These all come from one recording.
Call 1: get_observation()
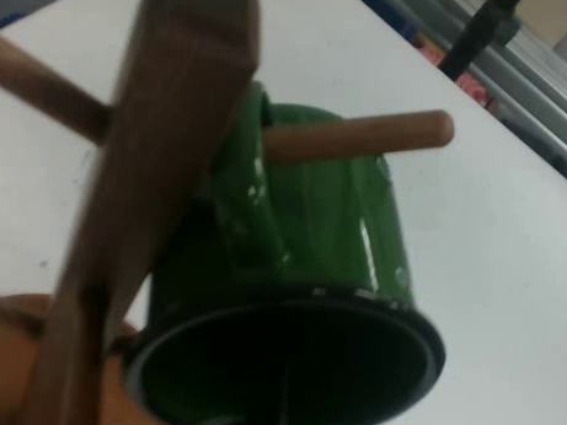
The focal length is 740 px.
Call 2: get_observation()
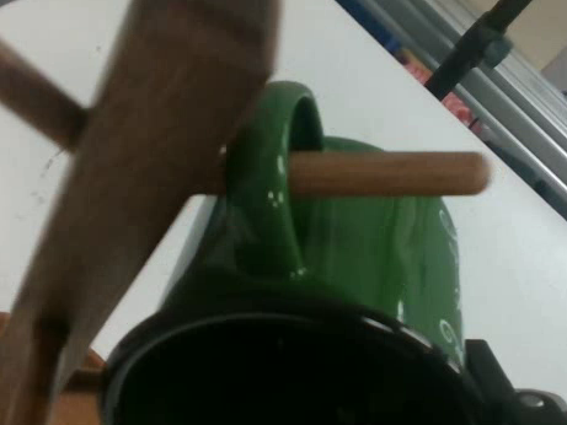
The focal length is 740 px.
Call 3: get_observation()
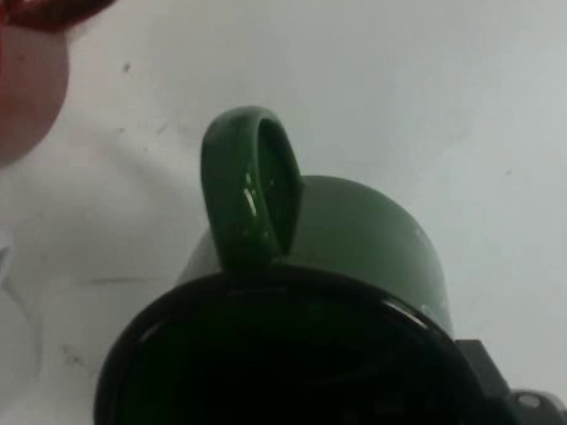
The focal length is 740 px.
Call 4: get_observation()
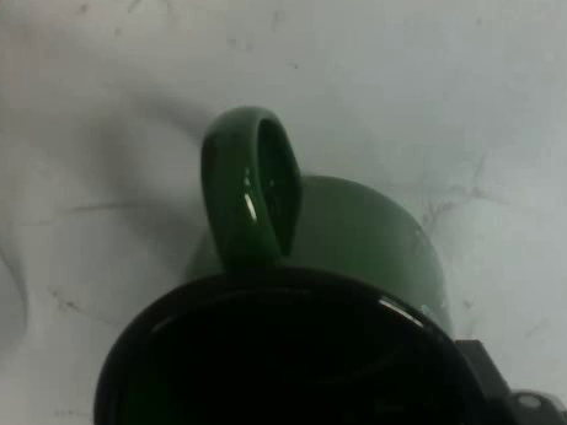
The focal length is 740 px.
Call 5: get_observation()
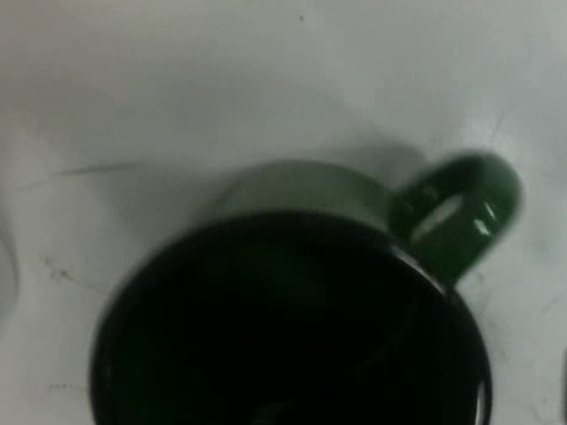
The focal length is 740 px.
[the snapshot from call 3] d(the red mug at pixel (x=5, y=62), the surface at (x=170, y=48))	8.0 centimetres
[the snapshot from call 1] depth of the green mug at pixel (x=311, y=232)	19.3 centimetres
